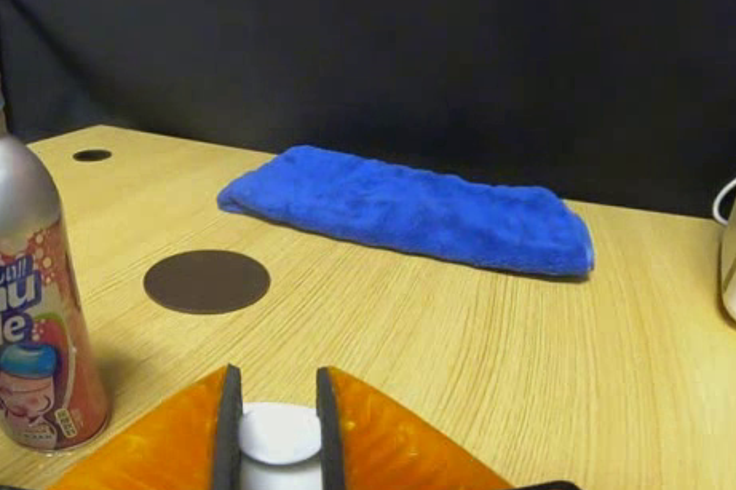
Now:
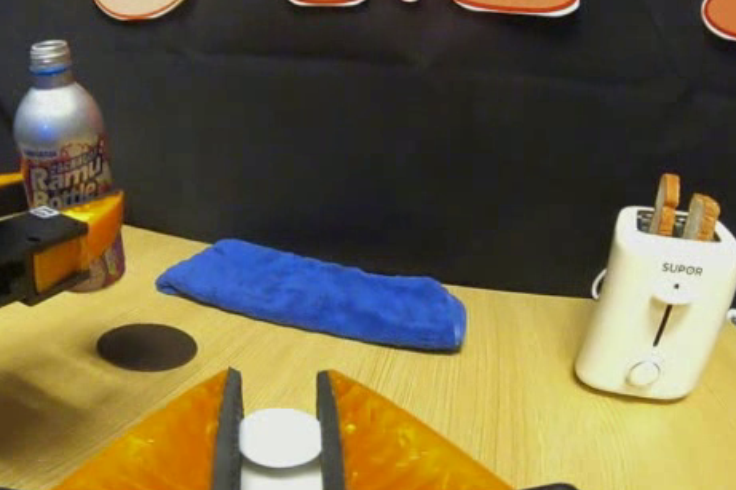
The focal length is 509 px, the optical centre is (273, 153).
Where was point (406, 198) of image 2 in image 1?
[511, 96]
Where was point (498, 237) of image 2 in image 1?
[617, 143]
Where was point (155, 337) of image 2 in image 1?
[217, 268]
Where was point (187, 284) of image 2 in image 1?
[255, 201]
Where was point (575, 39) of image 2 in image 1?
out of view
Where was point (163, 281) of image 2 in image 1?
[226, 198]
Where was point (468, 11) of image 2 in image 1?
out of view
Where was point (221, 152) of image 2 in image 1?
[289, 50]
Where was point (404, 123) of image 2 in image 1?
[507, 6]
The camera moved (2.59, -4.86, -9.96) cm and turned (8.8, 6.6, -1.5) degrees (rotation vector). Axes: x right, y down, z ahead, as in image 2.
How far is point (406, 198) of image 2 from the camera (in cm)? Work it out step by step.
Same point in image 1: (511, 96)
Lens distortion: too large to triangulate
Depth by eye ≈ 62.1 cm
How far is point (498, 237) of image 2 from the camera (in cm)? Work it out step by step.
Same point in image 1: (617, 143)
Lens distortion: too large to triangulate
Depth by eye ≈ 57.5 cm
